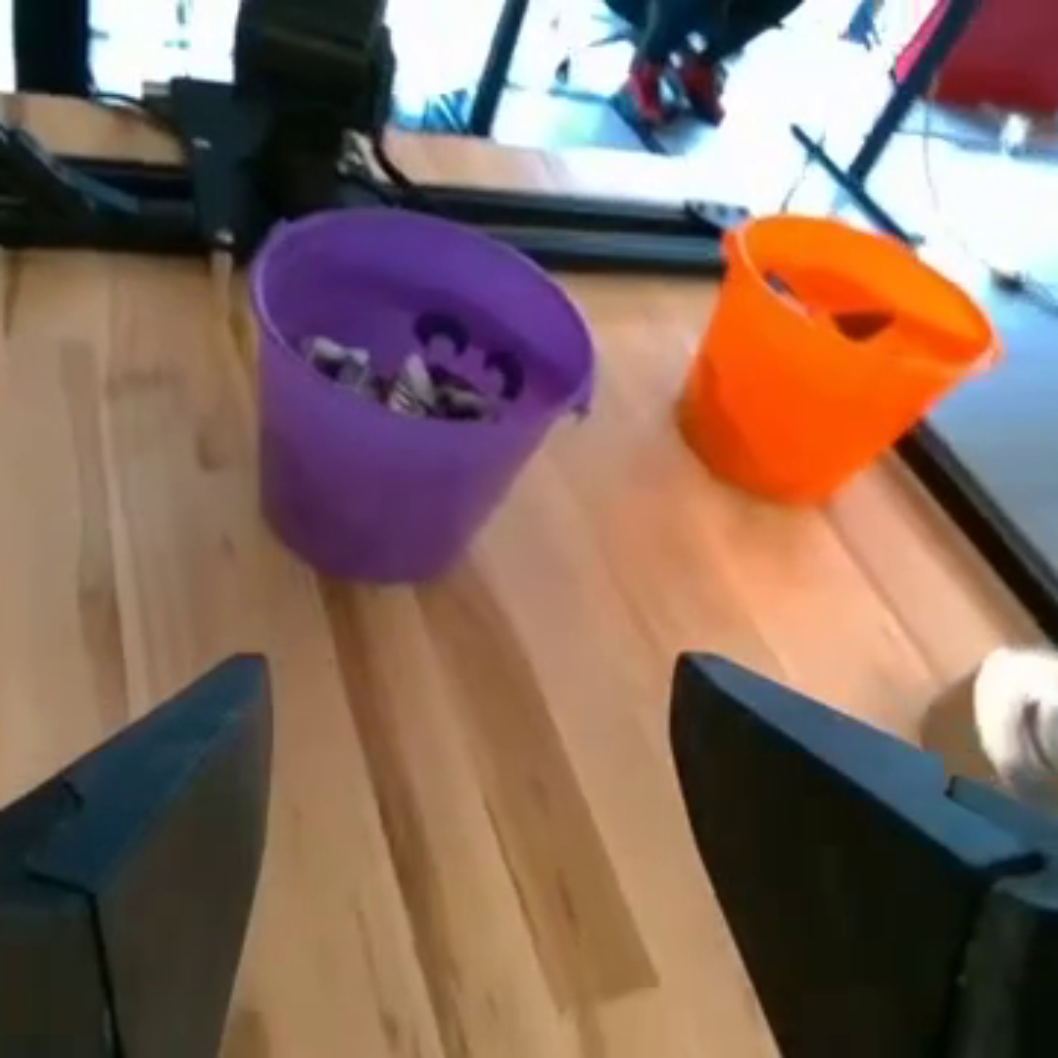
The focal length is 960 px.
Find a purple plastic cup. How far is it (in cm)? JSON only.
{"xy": [383, 480], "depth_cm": 38.0}
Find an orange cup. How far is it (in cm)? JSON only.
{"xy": [821, 392], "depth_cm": 49.5}
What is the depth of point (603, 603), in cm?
47.1
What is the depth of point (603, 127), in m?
3.08
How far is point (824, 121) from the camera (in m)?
3.36
